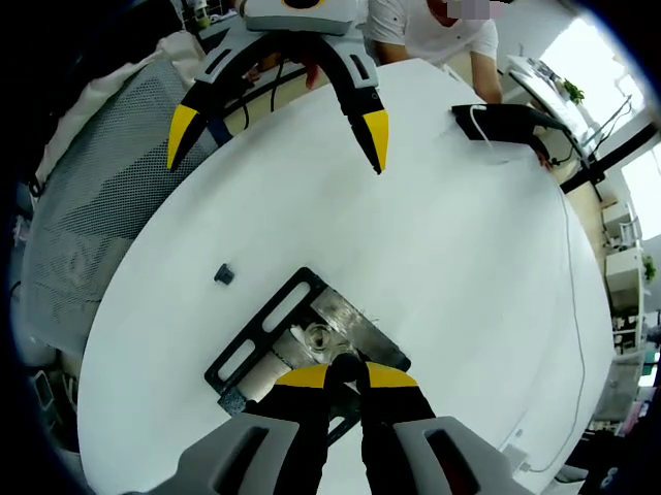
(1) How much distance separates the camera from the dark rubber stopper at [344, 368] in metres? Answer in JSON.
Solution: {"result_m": 0.115}
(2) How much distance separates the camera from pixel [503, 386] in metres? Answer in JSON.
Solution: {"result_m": 0.191}
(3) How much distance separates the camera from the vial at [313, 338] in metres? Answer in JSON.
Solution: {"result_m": 0.139}
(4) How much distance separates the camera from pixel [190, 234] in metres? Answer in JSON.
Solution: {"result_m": 0.188}
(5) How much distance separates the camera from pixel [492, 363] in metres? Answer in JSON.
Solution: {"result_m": 0.196}
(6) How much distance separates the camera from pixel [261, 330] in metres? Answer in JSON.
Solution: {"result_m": 0.176}
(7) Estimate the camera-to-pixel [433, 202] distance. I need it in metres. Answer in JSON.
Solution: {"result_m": 0.226}
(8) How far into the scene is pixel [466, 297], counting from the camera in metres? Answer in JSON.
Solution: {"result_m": 0.208}
